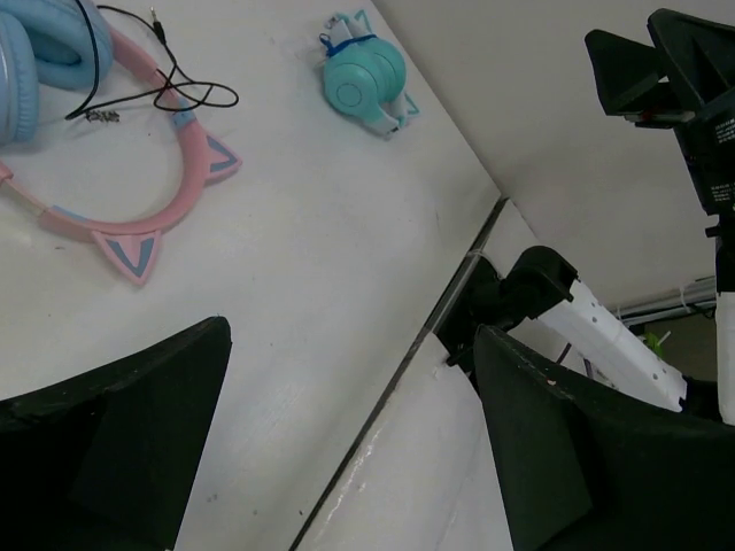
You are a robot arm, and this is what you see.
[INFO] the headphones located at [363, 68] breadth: 0.157 m.
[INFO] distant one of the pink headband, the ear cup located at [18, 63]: The pink headband.
